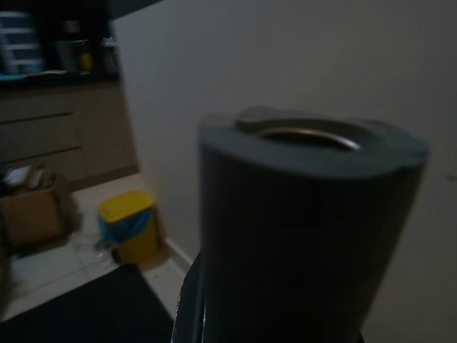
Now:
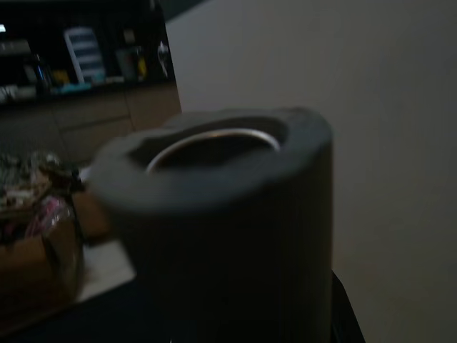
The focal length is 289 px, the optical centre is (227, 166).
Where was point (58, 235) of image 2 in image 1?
out of view
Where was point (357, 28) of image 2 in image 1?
[301, 50]
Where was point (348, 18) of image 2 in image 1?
[293, 40]
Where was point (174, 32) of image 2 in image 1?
[122, 30]
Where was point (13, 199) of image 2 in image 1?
out of view
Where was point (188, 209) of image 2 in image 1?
moved
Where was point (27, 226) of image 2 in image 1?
out of view
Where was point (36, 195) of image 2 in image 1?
out of view
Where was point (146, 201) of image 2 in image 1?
moved
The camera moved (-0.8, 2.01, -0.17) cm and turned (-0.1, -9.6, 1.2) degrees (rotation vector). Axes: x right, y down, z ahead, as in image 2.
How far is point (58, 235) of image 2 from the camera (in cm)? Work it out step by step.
Match in image 1: out of view, so can't triangulate
Depth ≈ 112.5 cm
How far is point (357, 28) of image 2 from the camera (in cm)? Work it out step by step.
Match in image 1: (301, 50)
Lens distortion: small
Corrected for the turn = (301, 50) rotated by (0.1, 9.6, -1.2) degrees = (353, 40)
Shift in y = 40 − 28 = 12 px
Pixels from centre = 40 − 166 = -126 px
Depth = (focal length × move down − pixels from centre × move ahead) ÷ shift = (289 × 2.01 − (-126) × (-0.17)) ÷ 12 = (580.89 − 21.42) ÷ 12 = 559.47 ÷ 12 = 46.6 cm
